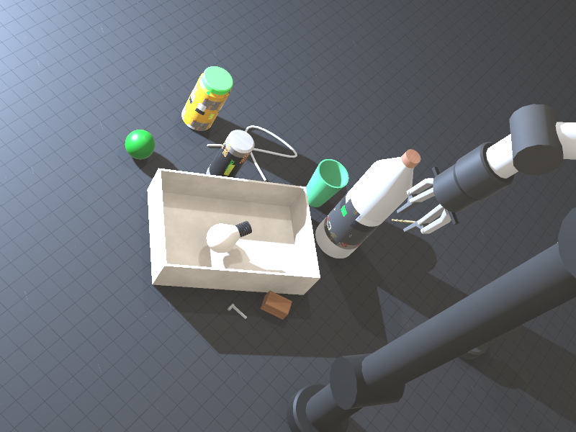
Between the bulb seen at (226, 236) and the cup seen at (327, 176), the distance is 0.31 m.
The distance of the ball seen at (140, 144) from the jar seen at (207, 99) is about 0.16 m.
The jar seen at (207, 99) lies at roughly 1.63 m from the camera.
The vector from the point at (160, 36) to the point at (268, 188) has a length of 0.44 m.
